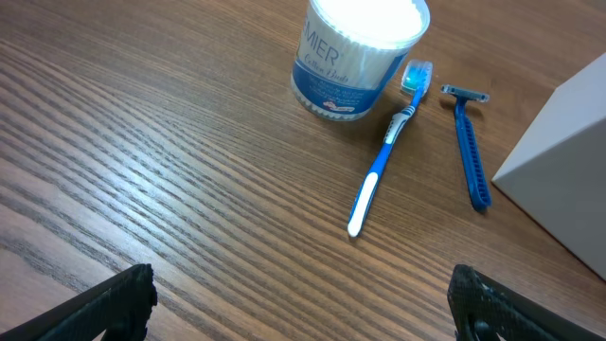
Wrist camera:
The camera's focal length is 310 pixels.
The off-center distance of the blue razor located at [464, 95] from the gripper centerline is 143 mm right.
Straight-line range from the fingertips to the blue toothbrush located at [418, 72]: 249 mm.
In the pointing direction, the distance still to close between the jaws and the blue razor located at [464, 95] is 204 mm.
